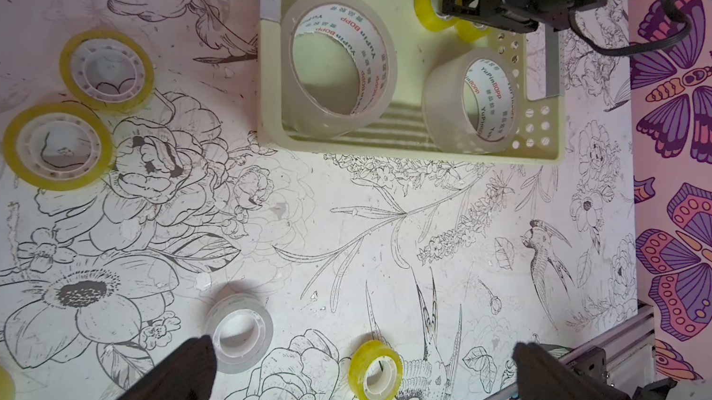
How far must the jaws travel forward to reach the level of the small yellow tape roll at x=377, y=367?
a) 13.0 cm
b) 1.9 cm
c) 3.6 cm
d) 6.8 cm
a
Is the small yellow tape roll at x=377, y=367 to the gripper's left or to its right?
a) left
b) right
b
